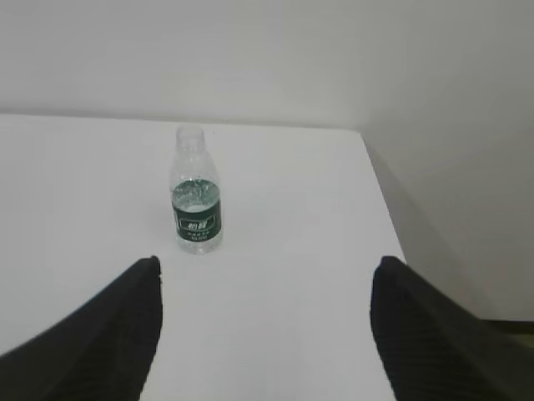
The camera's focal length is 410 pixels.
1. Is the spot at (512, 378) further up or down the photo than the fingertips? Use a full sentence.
In the photo, the spot at (512, 378) appears further down.
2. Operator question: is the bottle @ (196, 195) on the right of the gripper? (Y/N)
N
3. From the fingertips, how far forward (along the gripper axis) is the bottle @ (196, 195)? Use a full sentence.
Moving straight along its axis, the tool tip reaches the level of the bottle @ (196, 195) after 0.324 metres.
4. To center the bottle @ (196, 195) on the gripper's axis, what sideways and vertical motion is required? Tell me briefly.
It's 0.073 metres to the left and 0.131 metres down.
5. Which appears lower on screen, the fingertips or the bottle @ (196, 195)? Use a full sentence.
The fingertips are lower in the frame.
